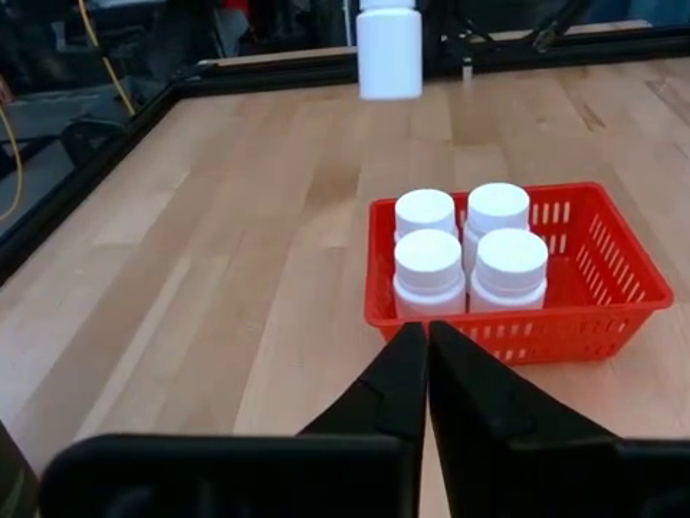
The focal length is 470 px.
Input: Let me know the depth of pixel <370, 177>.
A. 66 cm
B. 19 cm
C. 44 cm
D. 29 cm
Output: C
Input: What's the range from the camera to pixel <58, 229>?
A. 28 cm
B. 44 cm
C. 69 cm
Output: B
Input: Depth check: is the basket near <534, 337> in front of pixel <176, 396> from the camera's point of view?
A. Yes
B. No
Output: A
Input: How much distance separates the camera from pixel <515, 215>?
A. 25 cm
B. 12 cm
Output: A
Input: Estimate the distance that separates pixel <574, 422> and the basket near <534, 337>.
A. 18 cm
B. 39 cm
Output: A
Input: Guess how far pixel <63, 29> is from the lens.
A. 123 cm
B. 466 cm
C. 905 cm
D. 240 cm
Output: D
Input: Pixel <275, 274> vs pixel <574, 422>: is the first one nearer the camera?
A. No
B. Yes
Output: A
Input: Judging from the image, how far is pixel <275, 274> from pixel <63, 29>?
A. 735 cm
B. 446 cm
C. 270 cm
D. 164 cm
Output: C
